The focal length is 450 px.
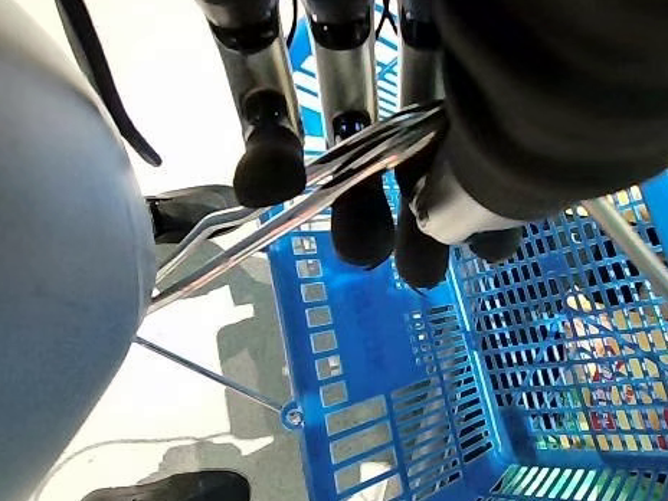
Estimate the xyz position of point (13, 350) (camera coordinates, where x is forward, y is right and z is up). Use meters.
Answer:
(0.079, -0.054, -0.017)

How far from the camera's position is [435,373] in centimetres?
45.3

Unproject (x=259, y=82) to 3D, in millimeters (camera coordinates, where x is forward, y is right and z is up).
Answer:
(122, -20, 45)

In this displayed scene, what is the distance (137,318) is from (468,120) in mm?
90

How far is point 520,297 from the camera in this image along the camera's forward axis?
448mm

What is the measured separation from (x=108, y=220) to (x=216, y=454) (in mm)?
587

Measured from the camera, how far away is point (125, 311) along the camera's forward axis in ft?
0.34

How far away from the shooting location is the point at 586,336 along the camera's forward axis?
1.322 feet

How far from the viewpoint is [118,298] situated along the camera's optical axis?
102mm

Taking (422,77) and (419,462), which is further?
(419,462)

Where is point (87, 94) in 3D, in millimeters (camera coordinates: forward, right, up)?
(103, -55, 35)

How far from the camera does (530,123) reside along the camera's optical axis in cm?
6.3

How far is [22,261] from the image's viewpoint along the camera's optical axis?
0.08 meters

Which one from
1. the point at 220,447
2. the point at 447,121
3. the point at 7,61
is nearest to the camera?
the point at 7,61

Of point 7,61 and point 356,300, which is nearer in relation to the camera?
point 7,61

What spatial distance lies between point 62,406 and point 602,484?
0.44 meters

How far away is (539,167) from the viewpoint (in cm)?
6.9

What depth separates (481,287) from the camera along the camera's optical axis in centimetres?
47.6

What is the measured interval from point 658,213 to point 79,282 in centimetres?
35.5

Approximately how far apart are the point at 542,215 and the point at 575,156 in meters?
0.02

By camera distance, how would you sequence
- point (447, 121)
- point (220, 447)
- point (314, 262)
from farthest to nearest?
point (220, 447), point (314, 262), point (447, 121)

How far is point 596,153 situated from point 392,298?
380 millimetres

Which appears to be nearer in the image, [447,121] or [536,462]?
[447,121]
